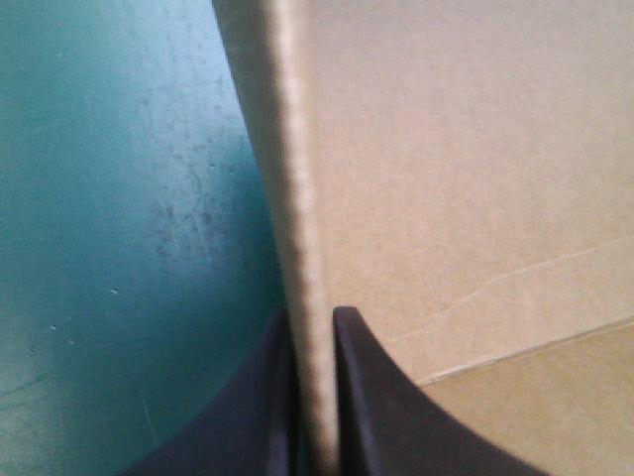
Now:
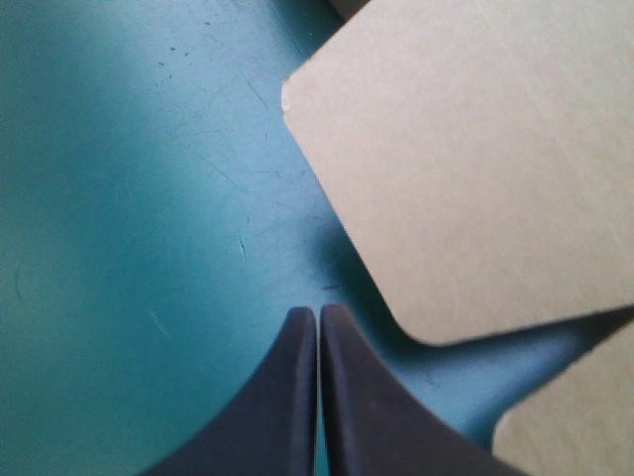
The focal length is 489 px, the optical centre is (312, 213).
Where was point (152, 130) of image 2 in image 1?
out of view
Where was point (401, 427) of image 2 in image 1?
on the gripper
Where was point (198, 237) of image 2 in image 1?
out of view
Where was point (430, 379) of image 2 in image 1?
out of view
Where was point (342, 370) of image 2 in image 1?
on the gripper
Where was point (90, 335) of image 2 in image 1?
out of view
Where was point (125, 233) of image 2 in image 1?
out of view
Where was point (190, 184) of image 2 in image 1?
out of view
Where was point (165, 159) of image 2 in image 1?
out of view
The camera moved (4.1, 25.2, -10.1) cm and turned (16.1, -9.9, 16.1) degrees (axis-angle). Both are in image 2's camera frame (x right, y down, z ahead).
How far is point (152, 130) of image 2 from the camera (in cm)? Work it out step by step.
Match in image 1: out of view, so can't triangulate
Depth by eye ≈ 29.2 cm
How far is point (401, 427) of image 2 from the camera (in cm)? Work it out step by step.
Match in image 1: it moves with the camera, so can't triangulate
Depth by eye ≈ 6.8 cm
